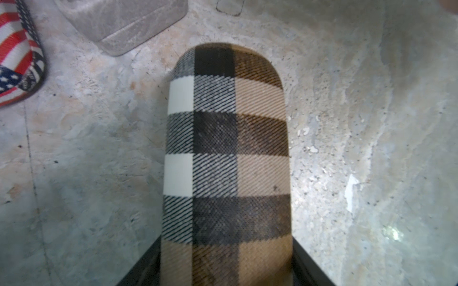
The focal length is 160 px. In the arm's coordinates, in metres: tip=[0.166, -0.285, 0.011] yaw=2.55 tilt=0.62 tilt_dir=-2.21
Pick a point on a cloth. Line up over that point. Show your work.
Cloth: pixel (239, 140)
Spot straight below the gripper: (225, 233)
Gap right in the picture ~ 0.005 m
Gap up in the picture ~ 0.048 m
Picture right, in the arm's axes = (cos(yaw), sin(yaw)) = (cos(2.55), sin(2.55)) = (-0.830, 0.558)
Picture up, in the arm's axes = (-sin(yaw), cos(yaw)) = (-0.558, -0.830)
Move = gap right * picture right + gap up * picture up = 0.005 * (-0.830, 0.558) + 0.048 * (-0.558, -0.830) = (-0.031, -0.037) m
Goal = tip + move = (0.166, -0.285) + (-0.031, -0.037) = (0.135, -0.322) m
Length of the move = sqrt((-0.031)**2 + (-0.037)**2) = 0.048 m
Lined up before the move (within 0.02 m)? 0.048 >= 0.02, so no
